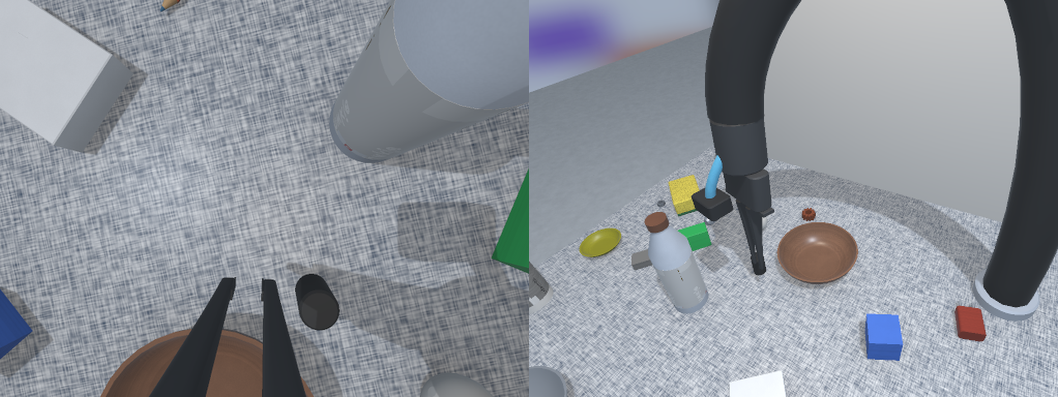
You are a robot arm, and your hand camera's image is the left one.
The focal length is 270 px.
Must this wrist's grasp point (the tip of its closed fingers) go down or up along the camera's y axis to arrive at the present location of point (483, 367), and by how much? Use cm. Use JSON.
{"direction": "down", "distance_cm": 7.7}

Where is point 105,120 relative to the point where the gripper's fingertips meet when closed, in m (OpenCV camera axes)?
(-0.113, -0.100, 0.075)

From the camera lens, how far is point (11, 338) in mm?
193

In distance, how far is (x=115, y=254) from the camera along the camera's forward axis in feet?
0.68

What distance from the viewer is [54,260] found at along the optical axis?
0.21 metres

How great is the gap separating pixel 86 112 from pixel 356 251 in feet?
0.70

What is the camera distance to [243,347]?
18.7 cm

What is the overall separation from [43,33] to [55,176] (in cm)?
9.7

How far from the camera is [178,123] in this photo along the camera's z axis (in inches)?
8.08

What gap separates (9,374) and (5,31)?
0.25 metres

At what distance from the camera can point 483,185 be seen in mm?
193

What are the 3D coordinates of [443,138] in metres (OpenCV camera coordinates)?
(0.127, -0.043, 0.195)

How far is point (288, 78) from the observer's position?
0.661ft

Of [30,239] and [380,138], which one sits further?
[30,239]

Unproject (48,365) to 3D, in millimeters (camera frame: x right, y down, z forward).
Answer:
(-163, 126, 207)

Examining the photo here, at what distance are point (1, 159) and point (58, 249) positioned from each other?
0.08 metres

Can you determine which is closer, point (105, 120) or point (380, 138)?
point (380, 138)

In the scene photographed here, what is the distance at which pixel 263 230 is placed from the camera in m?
0.20

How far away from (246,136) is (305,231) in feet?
0.27

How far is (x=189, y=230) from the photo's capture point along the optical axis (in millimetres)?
203

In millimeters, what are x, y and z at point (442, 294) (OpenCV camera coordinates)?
(125, 68, 193)

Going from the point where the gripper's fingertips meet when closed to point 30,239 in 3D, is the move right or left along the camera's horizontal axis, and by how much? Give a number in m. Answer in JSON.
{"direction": "left", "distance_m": 0.172}

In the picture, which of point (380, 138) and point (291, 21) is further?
point (291, 21)

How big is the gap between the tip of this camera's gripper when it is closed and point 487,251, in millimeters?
173

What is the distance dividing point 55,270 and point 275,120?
20.1 cm
